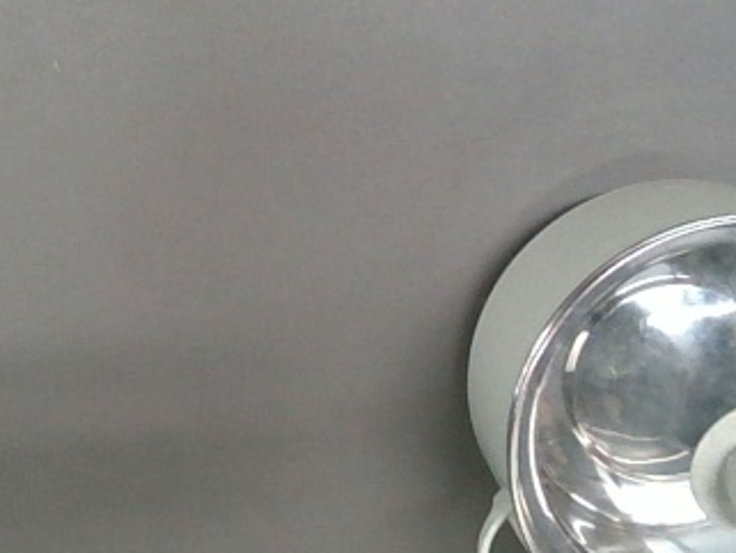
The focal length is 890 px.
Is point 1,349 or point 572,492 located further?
point 1,349

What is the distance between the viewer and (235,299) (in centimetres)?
58.1

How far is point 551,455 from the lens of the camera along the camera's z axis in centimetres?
55.8

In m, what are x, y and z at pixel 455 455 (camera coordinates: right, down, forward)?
(0.059, 0.123, 0.616)

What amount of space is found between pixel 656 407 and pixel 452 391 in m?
0.129

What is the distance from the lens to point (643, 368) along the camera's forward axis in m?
0.569

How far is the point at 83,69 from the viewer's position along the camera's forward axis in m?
0.542

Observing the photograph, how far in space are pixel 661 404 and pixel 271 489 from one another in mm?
263

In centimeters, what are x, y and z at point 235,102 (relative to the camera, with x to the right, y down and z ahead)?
(-8.4, -10.9, 55.3)

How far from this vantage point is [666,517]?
0.555m

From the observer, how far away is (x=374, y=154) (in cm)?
56.7

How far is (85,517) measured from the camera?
1.993ft

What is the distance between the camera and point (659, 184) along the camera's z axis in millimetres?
559

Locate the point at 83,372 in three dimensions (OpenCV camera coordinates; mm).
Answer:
(-192, 65, 585)

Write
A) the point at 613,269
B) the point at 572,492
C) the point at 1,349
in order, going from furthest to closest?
1. the point at 1,349
2. the point at 572,492
3. the point at 613,269

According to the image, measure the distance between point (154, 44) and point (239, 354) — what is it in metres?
0.207

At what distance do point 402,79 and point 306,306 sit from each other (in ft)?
0.519

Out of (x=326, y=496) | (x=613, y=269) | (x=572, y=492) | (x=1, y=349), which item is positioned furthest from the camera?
(x=326, y=496)

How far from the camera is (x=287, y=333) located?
0.588 meters

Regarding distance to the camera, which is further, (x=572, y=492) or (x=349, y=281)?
(x=349, y=281)

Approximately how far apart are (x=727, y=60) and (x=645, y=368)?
0.652 feet

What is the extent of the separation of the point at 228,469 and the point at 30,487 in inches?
5.45
